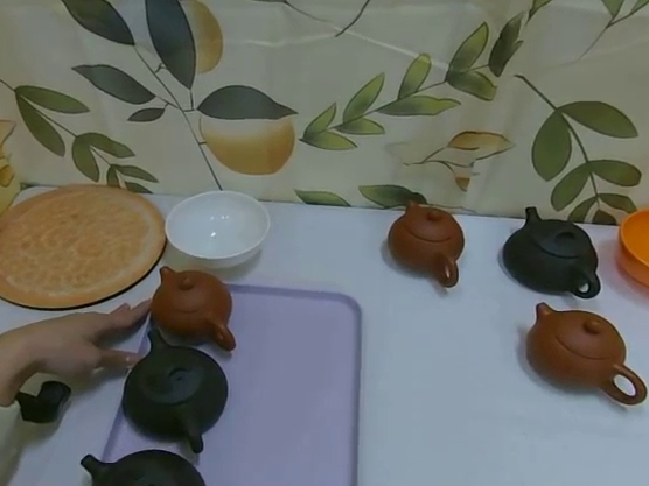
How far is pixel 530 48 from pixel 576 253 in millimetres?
225

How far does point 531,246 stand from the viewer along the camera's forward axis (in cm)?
61.4

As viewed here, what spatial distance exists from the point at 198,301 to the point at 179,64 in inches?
10.35

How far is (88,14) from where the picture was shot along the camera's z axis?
0.511 metres

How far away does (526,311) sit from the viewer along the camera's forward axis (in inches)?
23.69

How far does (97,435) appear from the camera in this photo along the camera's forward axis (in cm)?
45.6

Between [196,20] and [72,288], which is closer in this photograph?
[196,20]

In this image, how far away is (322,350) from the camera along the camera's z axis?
1.767 ft

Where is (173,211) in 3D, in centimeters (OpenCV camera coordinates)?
(-17.1, -3.9, 61.9)

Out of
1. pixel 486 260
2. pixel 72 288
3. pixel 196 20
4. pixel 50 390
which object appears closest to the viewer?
pixel 50 390

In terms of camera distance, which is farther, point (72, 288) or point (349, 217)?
point (349, 217)

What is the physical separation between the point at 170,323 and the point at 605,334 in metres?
0.389

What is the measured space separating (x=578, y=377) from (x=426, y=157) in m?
0.285

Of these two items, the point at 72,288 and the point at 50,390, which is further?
the point at 72,288

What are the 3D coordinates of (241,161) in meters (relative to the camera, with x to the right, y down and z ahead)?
(-0.097, -0.105, 0.649)

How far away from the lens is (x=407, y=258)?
2.041 ft

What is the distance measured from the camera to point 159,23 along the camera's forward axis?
51.8 cm

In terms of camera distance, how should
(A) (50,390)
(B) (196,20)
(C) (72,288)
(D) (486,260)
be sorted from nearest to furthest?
(A) (50,390) → (B) (196,20) → (C) (72,288) → (D) (486,260)

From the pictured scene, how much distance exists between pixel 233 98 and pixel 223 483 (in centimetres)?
41.1

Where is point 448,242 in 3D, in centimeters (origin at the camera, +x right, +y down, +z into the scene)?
(12.4, 0.1, 59.1)

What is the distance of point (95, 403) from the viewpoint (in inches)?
18.79

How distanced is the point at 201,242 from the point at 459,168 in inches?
11.67

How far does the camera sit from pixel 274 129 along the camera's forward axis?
1.998ft
